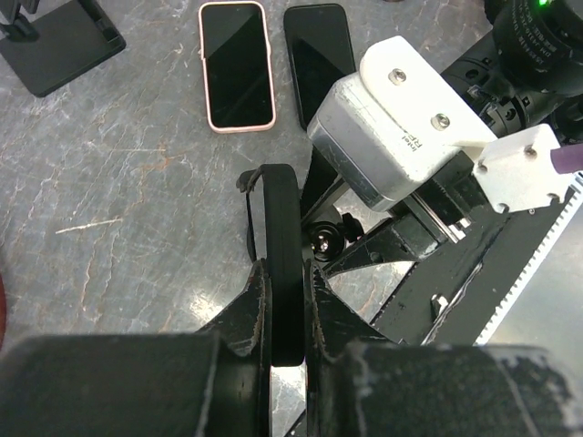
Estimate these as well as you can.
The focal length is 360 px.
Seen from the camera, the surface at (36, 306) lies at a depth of 14.6 inches.
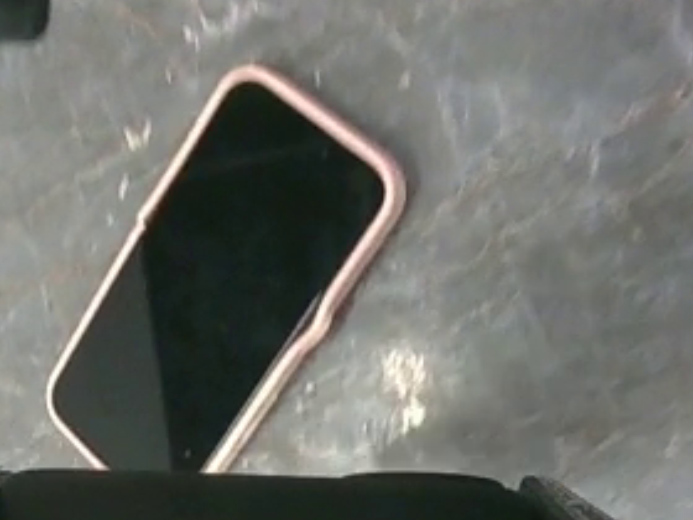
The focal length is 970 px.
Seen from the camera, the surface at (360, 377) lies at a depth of 12.4 inches.
